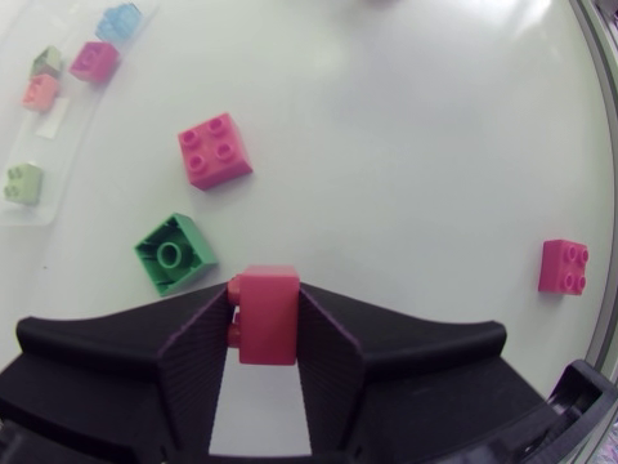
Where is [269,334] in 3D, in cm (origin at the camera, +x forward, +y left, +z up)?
(9.6, 1.3, -3.5)

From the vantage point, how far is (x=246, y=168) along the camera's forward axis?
151 mm

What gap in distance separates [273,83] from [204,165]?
72 millimetres

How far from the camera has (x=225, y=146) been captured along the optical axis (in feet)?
0.459

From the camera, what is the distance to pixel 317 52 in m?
0.165

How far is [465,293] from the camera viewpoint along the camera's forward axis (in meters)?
0.147

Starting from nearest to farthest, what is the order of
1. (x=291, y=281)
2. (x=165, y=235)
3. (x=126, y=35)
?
(x=291, y=281)
(x=165, y=235)
(x=126, y=35)

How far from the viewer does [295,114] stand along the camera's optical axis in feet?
0.528

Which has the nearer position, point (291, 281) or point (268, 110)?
point (291, 281)

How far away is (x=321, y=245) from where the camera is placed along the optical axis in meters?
0.153

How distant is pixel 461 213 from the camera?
5.94 inches

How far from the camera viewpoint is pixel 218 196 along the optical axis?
159 mm

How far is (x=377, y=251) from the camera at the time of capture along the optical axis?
0.497 ft

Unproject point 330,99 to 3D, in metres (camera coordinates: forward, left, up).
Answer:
(0.161, -0.015, 0.078)

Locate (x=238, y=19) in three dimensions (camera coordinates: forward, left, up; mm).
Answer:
(172, 46, 158)

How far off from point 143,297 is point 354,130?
0.527ft

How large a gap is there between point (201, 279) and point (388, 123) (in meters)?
0.139

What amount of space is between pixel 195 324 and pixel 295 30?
7.64 inches

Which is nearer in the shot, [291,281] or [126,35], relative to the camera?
[291,281]

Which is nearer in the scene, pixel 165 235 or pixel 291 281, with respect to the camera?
pixel 291 281

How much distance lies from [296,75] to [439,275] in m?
0.145

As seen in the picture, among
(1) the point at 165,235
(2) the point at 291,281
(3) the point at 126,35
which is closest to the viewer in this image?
(2) the point at 291,281

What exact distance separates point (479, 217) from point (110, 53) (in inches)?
11.27
